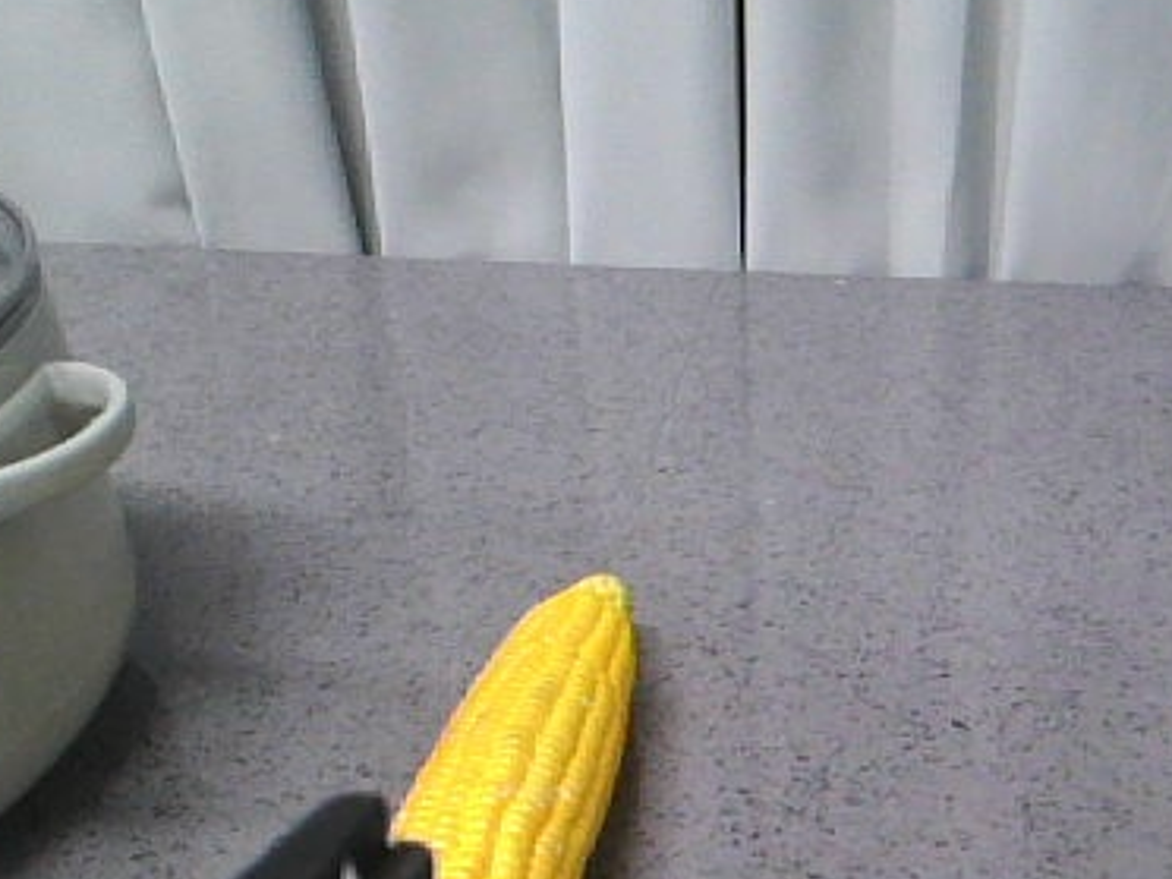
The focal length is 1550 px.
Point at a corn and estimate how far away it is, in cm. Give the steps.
Location: (511, 789)
Opposite edges: (415, 782), (590, 844)
Span in the image = √((590 − 415)² + (844 − 782)²) = 186 px
Actual span ≈ 4.5 cm
Depth = focal length × actual span / span in the image = 1550 × 4.5 / 186 = 37.5 cm
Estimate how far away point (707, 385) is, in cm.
67.8
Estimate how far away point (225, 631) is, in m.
0.513
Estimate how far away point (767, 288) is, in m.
0.780
